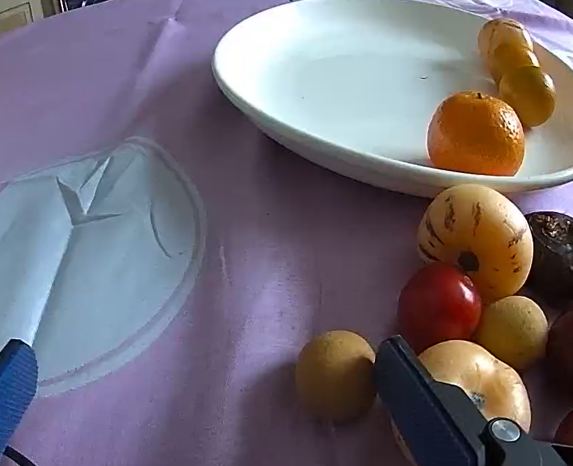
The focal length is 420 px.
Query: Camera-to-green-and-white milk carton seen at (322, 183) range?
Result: I can't find the green-and-white milk carton in this picture.
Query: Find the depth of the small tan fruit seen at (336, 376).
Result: 4.8 inches
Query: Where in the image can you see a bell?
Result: I can't see the bell here.
